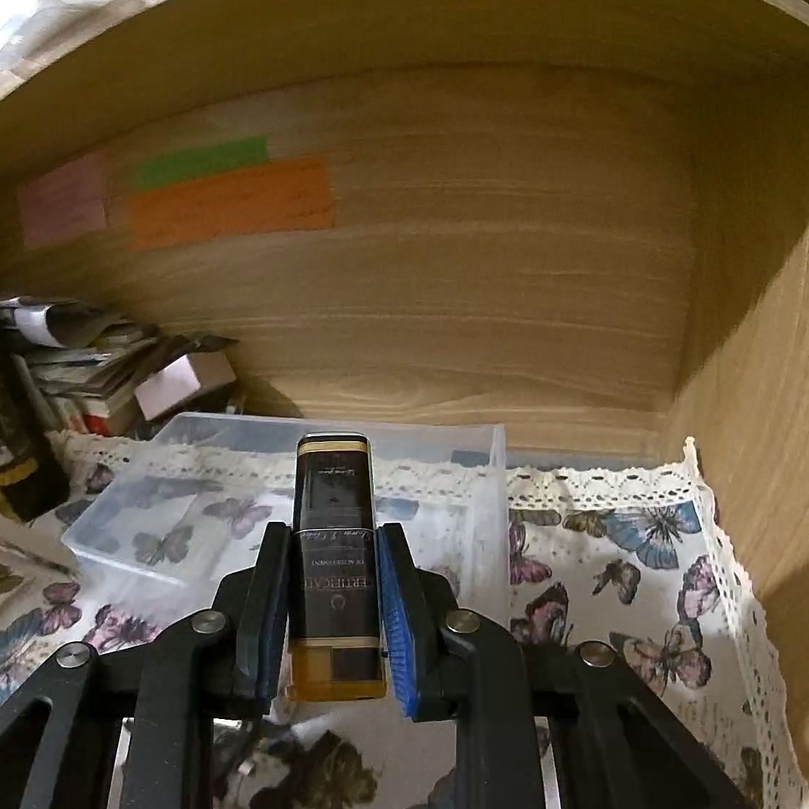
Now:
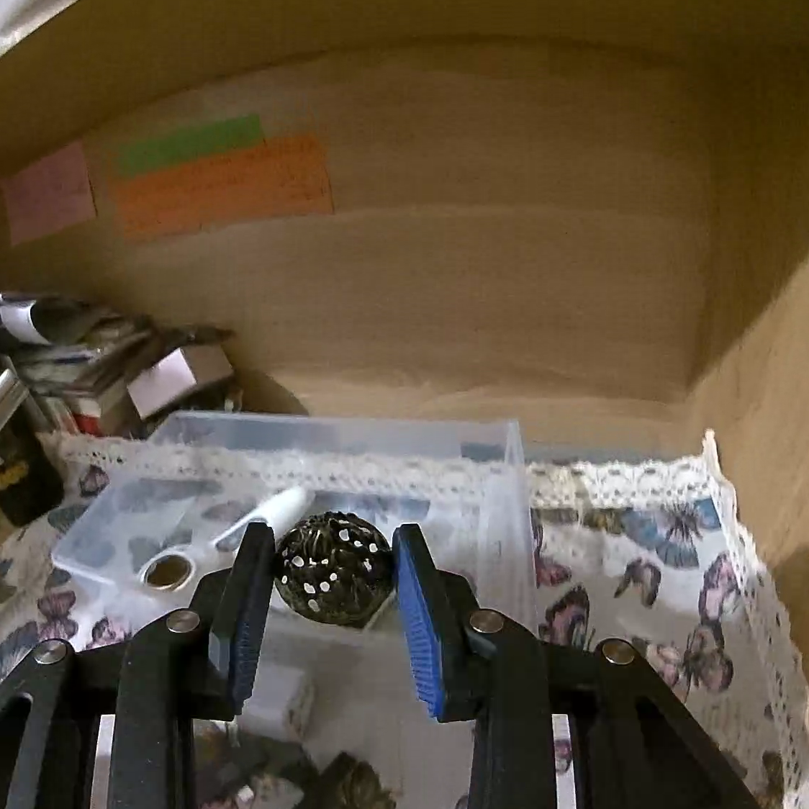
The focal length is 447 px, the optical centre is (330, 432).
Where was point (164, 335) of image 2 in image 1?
[170, 341]
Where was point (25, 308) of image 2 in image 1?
[40, 312]
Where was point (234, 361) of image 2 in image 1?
[236, 368]
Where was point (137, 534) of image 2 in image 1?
[140, 529]
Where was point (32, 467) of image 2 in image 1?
[40, 464]
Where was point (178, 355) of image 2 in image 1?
[183, 360]
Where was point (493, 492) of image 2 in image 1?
[479, 494]
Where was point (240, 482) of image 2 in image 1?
[239, 482]
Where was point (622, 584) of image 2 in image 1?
[601, 582]
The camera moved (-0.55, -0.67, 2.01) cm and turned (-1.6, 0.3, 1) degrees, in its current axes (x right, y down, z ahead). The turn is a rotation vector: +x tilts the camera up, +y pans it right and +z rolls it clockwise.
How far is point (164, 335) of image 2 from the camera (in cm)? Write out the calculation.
In image 1: (170, 341)
Lens distortion: too large to triangulate
Depth ≈ 36.2 cm
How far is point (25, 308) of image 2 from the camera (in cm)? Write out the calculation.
In image 1: (40, 312)
Lens distortion: too large to triangulate
Depth ≈ 29.1 cm
